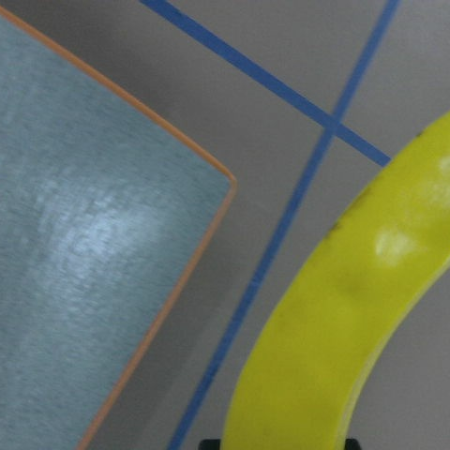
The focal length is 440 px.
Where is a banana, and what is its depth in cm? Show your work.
Location: (448, 185)
Endpoints: (327, 234), (418, 297)
Span in the image = sqrt((418 - 327)^2 + (297 - 234)^2) = 111 px
Physical span ≈ 3.0 cm
Distance from the camera = focal length * physical span / span in the image = 440 * 3.0 / 111 = 11.9 cm
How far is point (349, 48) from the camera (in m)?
0.332
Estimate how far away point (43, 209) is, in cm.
22.1
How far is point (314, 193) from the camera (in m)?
0.346
